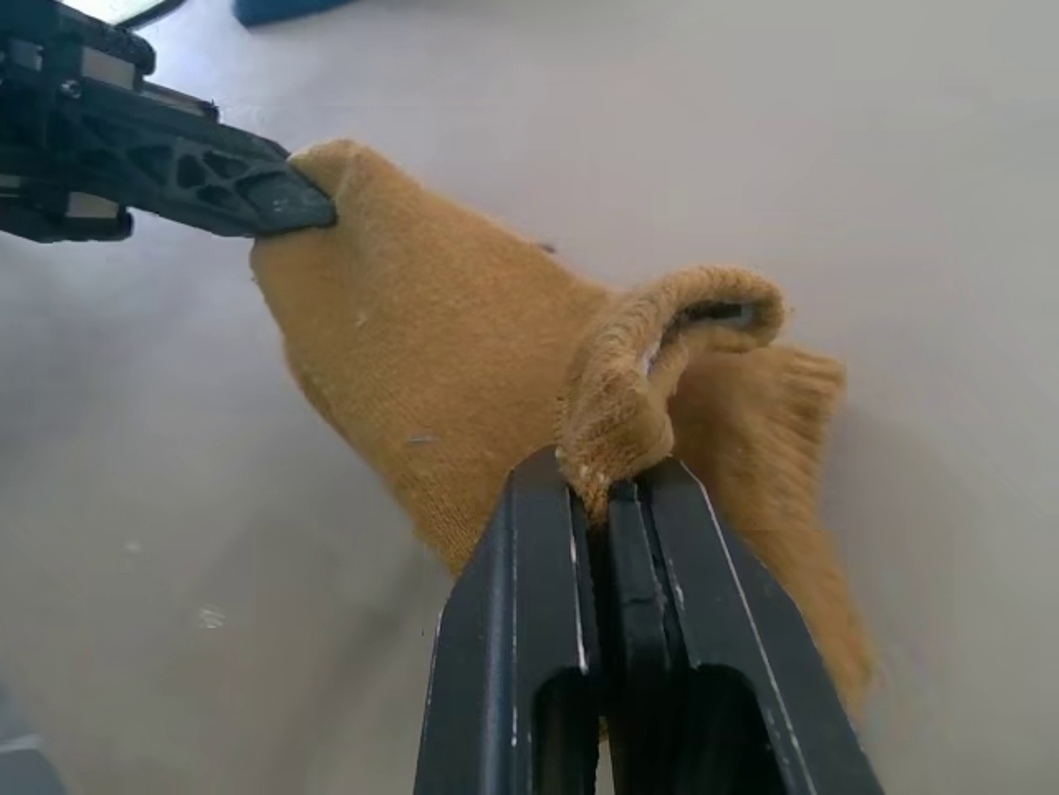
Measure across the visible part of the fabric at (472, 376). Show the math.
True size ≈ 12.7 cm
Edges: (269, 304), (816, 498)
Apparent size = √((816 - 269)² + (498 - 304)²) = 580 px
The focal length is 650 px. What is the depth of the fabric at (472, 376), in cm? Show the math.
Distance from the camera = focal length × true size / apparent size = 650 × 12.7 / 580 = 14.2 cm
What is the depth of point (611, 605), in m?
0.065
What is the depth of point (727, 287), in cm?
9.8
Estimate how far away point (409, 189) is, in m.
0.158
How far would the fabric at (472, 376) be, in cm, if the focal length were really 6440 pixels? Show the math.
Distance from the camera = focal length × true size / apparent size = 6440 × 12.7 / 580 = 141.0 cm
